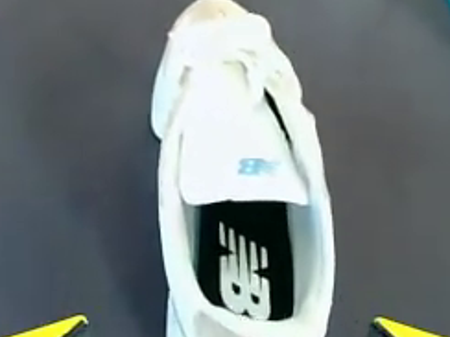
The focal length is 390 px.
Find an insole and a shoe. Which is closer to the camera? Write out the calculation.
Insole: at (244, 238), depth ≈ 23.4 cm
Shoe: at (244, 190), depth ≈ 18.4 cm
Comparison: 18.4 < 23.4
Closer: shoe
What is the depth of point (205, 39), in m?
0.237
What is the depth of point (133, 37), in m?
0.347
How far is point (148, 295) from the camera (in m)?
0.252
